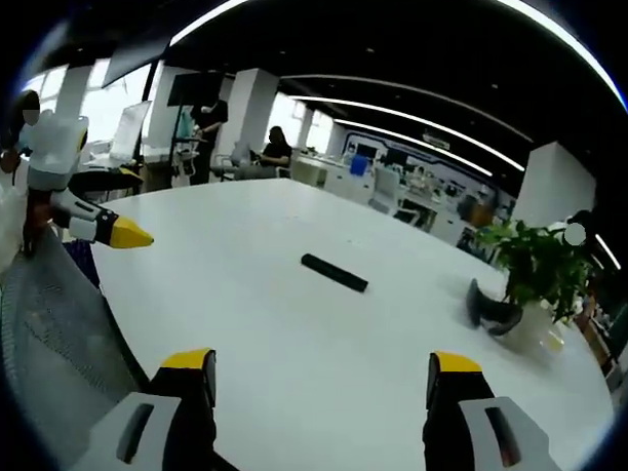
Distance between the point at (305, 81) and the point at (346, 295) please
Give it in centimeters. A rough figure will do. Spell it out.
Four hundred fifty-six centimetres.

Answer this for the image: the point at (305, 81) closer to the camera than the point at (227, 160)?
No.

How far does the point at (392, 163) lie from the point of view of this shot, in centimeters? A rough figure will do. Spell it out.
Four hundred seventy-two centimetres.

Is the point at (410, 224) nearer the camera than the point at (277, 423) is?
No.

Which is at a greater distance from the camera, the point at (346, 295) or the point at (484, 190)?
The point at (484, 190).

